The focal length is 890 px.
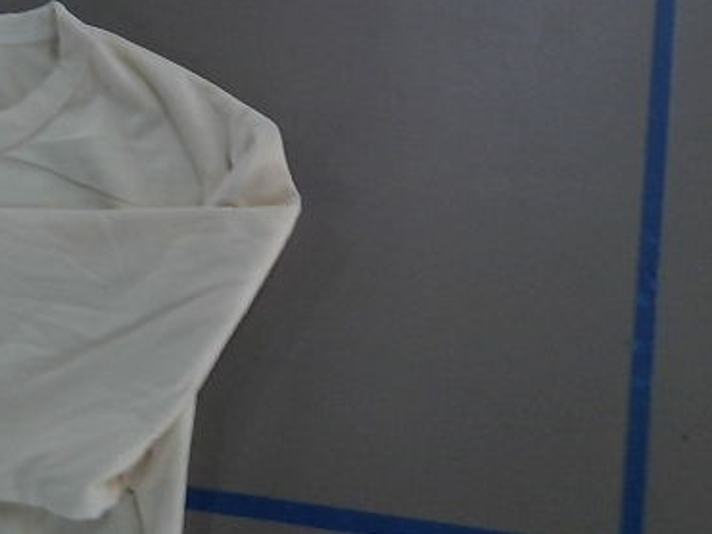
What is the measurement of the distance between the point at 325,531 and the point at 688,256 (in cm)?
21.3

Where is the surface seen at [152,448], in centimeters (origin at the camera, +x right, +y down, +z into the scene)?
(-9.1, 8.1, 39.8)

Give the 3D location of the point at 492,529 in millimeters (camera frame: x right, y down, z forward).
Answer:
(60, 115, 412)

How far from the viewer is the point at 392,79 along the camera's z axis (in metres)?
0.44

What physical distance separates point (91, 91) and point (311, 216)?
12.9cm

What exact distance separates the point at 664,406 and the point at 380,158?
0.568ft

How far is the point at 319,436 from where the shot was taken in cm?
41.4

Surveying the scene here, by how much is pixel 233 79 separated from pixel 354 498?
0.686 feet

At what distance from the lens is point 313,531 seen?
0.41 meters

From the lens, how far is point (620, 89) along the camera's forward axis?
1.474 ft

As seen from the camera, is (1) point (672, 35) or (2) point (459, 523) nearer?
(2) point (459, 523)

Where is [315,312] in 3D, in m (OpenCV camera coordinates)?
(-0.019, 0.021, 0.423)

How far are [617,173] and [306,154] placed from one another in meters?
0.15

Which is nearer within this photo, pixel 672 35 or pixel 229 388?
pixel 229 388

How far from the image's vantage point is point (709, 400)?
42.6 cm

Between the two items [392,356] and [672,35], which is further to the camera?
[672,35]

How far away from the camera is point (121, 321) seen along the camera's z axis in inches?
16.20

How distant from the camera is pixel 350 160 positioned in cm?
43.6

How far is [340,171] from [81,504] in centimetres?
19.2

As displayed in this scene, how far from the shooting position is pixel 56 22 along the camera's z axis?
43.9 cm

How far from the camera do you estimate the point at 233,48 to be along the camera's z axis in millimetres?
442
